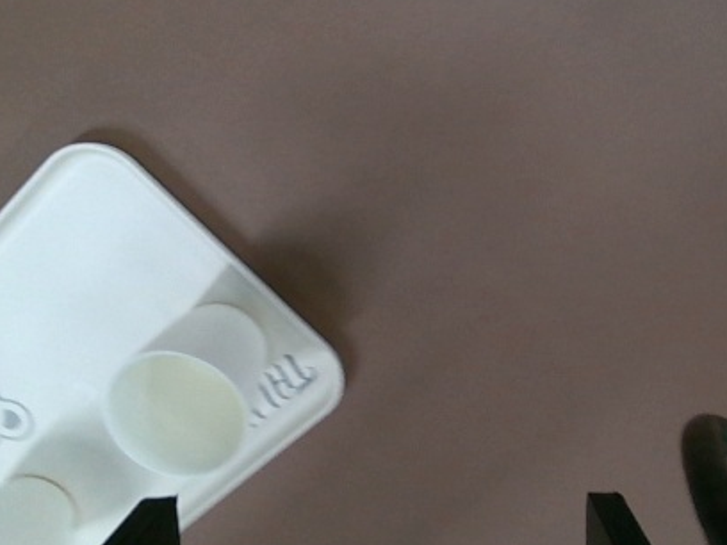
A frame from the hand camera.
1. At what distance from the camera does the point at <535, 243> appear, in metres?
About 0.397 metres from the camera.
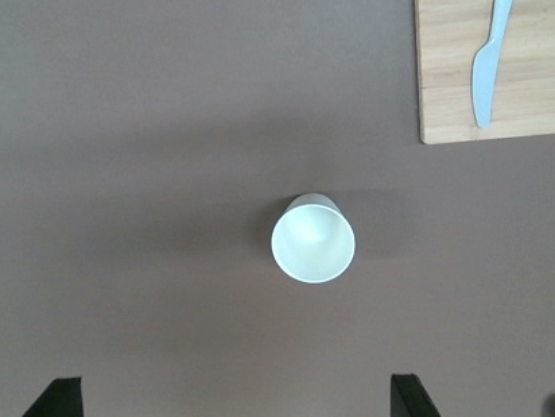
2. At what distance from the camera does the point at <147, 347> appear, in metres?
About 0.613 metres from the camera.
